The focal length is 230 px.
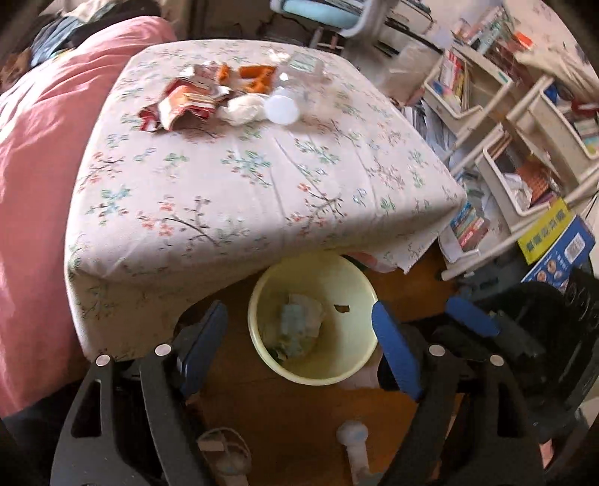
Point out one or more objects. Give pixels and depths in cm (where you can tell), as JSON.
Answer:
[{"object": "blue box", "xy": [558, 243]}, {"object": "pink duvet", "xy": [41, 150]}, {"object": "white tissue wad", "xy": [243, 107], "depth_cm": 21.2}, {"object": "clear plastic bottle", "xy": [290, 101]}, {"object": "pale yellow bin", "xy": [352, 292], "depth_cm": 39.2}, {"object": "floral bed", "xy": [232, 180], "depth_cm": 18.4}]

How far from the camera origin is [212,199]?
0.170 meters

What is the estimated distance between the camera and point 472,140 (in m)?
0.591

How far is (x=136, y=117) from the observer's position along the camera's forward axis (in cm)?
18.8

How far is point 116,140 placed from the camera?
0.546ft

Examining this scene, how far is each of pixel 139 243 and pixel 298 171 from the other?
15.1 cm

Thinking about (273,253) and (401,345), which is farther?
(273,253)

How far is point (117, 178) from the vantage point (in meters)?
0.151

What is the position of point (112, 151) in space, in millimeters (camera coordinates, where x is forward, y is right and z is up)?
(160, -184, 91)

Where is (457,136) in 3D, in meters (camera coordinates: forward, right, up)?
(0.627, 0.584, 0.391)

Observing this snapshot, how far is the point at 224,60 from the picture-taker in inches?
11.70

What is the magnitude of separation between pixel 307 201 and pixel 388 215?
9.3cm

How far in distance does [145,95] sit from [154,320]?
0.991 ft

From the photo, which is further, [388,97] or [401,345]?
[388,97]

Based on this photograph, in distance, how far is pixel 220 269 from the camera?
193 mm

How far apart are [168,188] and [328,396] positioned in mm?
561

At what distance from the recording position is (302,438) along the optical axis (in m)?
0.412

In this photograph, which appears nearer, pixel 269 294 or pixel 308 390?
pixel 269 294
